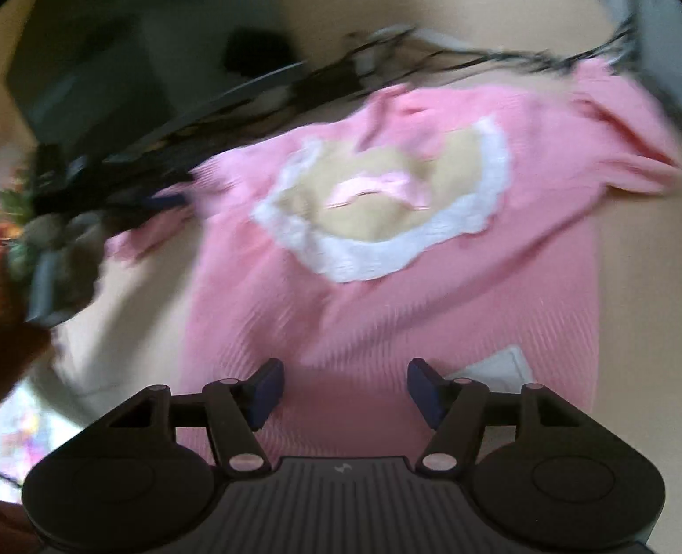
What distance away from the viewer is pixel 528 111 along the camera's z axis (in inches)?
7.86

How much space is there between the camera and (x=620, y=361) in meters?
0.108

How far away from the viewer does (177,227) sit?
0.341 m

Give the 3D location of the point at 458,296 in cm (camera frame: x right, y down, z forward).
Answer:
(5.2, 0.8, 13.9)

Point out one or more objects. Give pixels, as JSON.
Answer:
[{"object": "tan table", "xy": [647, 321]}, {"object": "white lace collar", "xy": [427, 242]}, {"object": "pink sweater", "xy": [383, 277]}]

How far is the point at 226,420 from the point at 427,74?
0.457 meters

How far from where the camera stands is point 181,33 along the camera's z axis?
0.862 ft

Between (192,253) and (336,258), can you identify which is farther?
(192,253)

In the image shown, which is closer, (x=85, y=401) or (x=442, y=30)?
(x=85, y=401)

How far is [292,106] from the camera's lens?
45.1 centimetres

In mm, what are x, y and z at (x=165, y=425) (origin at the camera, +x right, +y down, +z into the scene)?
(-41, 34, 64)

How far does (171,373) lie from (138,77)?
1.266ft

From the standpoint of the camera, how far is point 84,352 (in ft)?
0.992

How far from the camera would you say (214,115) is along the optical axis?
15.79 inches

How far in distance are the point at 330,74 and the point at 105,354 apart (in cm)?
47.2

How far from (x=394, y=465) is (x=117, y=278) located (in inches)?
17.17

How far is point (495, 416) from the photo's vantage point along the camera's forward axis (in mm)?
78
